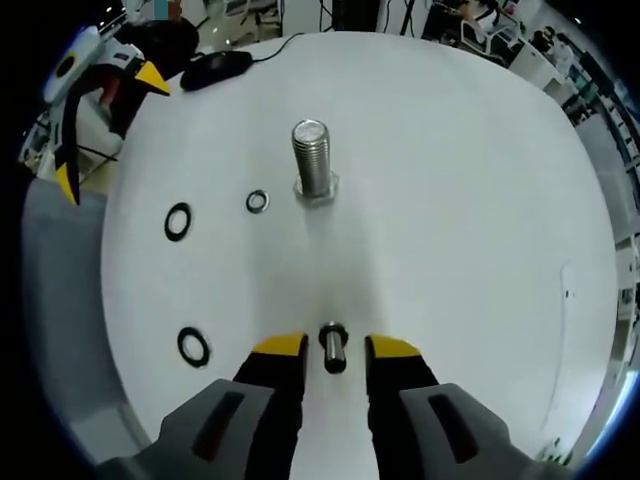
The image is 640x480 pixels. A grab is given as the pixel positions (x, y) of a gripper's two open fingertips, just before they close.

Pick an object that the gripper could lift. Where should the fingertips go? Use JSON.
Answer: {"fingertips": [[277, 176], [347, 155]]}

